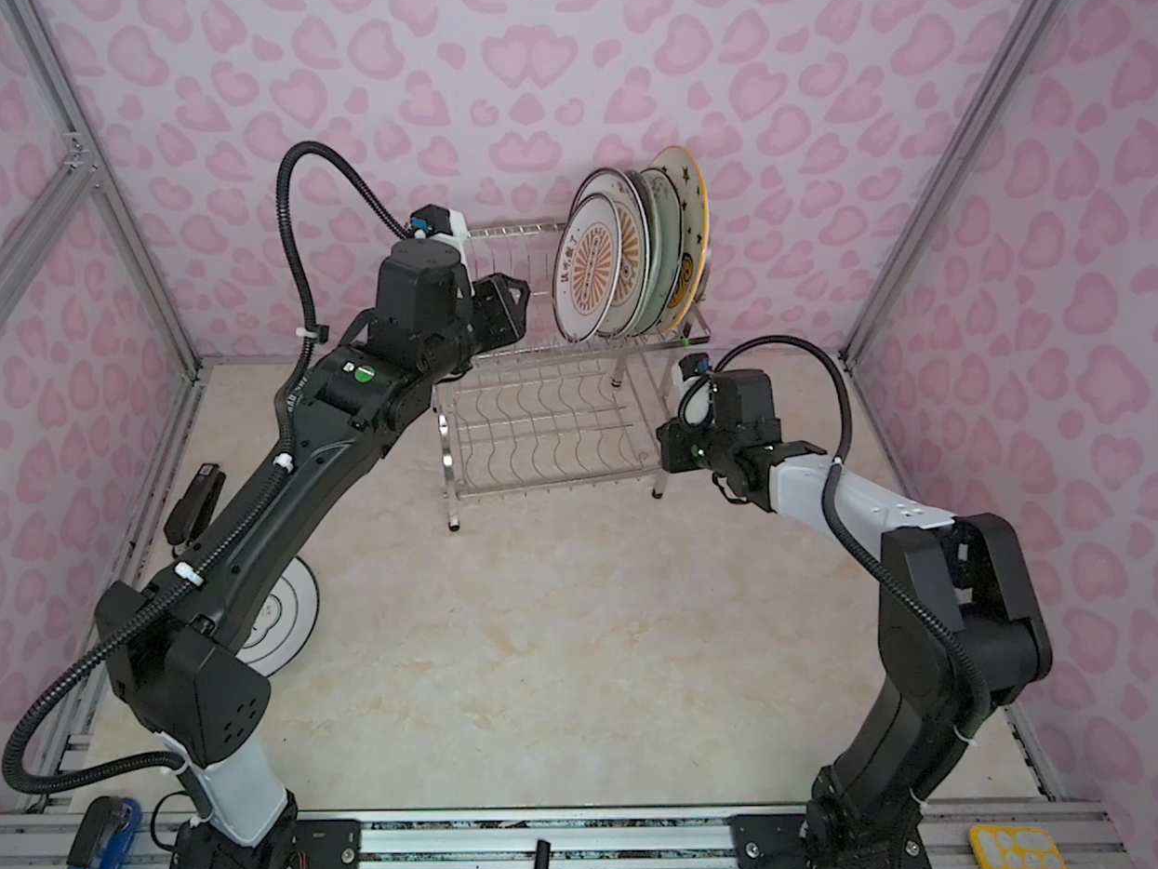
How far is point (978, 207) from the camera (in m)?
0.964
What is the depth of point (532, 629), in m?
0.920
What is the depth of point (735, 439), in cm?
75.7
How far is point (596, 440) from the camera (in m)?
1.051
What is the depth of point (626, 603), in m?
0.940
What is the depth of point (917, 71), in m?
0.891
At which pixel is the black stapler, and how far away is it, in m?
(182, 527), 0.954 m
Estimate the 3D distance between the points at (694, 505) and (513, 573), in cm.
29.8
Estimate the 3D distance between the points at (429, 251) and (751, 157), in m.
0.639
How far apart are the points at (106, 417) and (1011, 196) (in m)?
1.288
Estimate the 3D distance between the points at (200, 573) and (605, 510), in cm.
68.4
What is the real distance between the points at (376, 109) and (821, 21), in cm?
57.0
